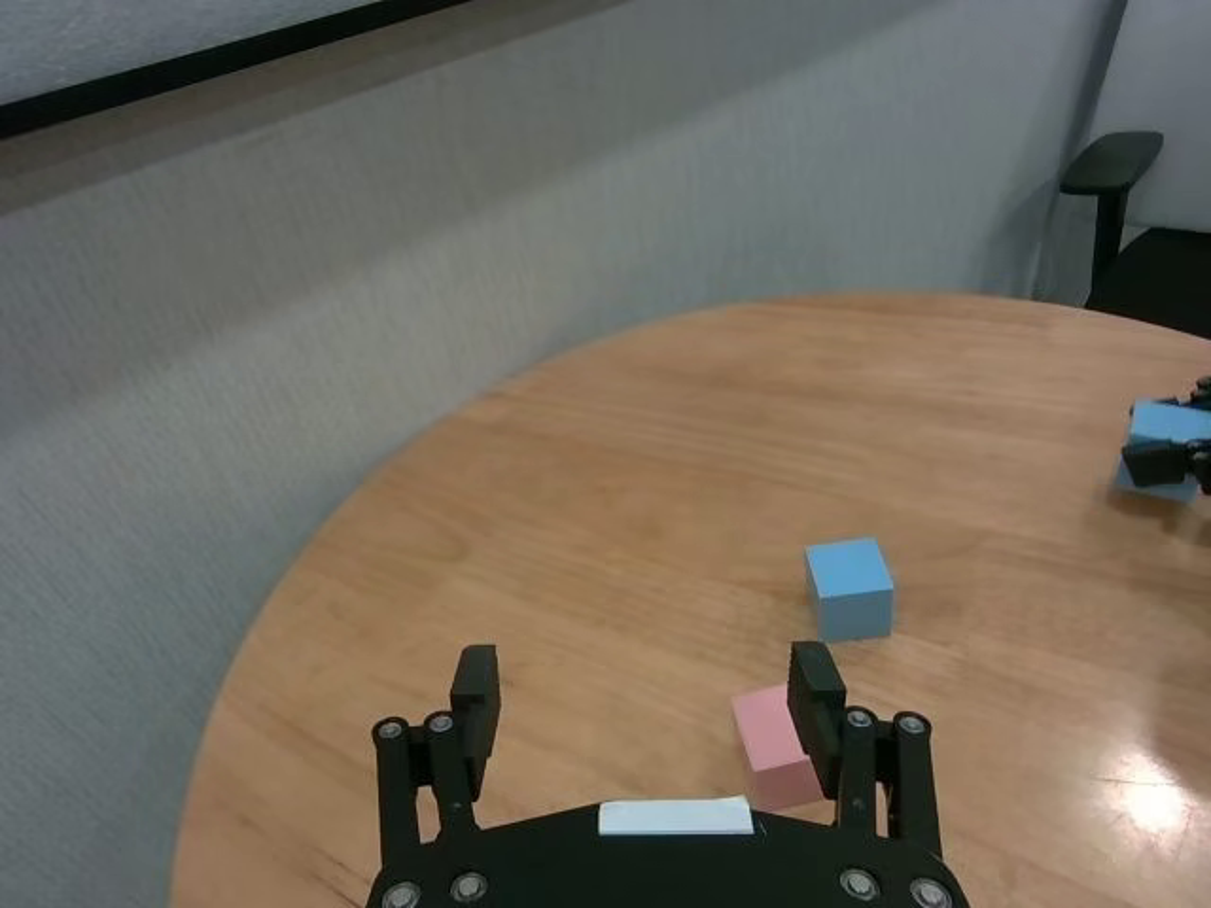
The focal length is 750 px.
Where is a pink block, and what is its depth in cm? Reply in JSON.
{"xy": [772, 746], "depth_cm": 25.2}
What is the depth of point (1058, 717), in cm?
27.1
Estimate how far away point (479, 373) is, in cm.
52.8
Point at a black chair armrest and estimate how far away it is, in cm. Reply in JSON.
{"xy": [1111, 161], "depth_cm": 100.8}
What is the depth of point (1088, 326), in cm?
45.4
